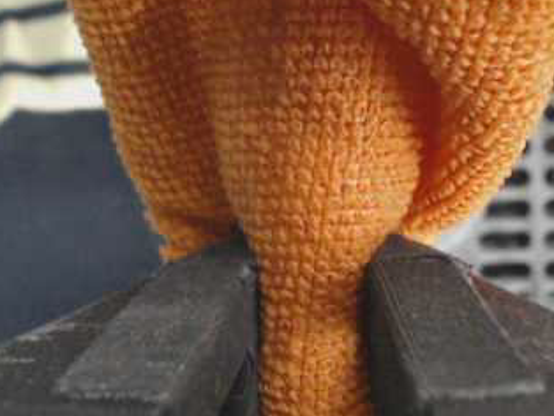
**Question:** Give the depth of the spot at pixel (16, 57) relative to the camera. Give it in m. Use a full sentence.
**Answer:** The camera's distance to the spot at pixel (16, 57) comes out to 0.361 meters.

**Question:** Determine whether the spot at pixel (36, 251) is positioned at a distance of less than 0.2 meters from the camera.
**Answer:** No

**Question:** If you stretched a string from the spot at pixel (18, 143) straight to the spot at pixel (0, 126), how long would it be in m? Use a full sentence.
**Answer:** As the crow flies, the spot at pixel (18, 143) to the spot at pixel (0, 126) is 0.010 meters.

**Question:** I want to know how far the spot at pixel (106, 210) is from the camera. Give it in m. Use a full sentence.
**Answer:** The spot at pixel (106, 210) appears at a camera distance of 0.388 meters.

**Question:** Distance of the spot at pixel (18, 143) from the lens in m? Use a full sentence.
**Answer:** The distance from the camera to the spot at pixel (18, 143) is 0.377 meters.

